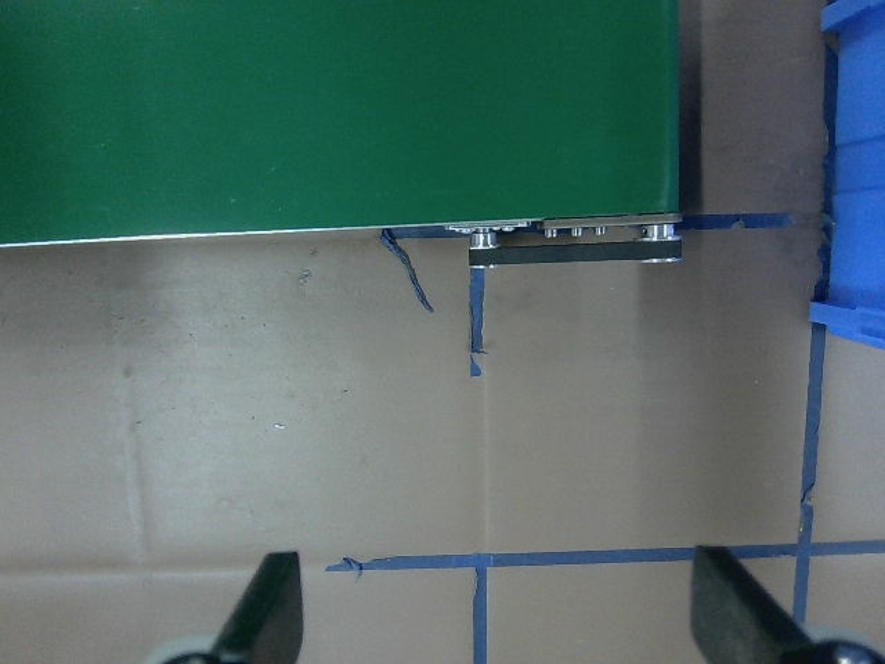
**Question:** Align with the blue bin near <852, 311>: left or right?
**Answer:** Right.

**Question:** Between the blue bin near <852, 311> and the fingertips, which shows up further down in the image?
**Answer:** In the image, the fingertips appear further down.

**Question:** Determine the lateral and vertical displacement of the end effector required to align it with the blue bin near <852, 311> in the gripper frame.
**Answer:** Move 0.236 metres to the right and 0.049 metres up.

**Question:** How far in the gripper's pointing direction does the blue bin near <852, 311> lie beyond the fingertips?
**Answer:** 0.234 metres along the approach axis.

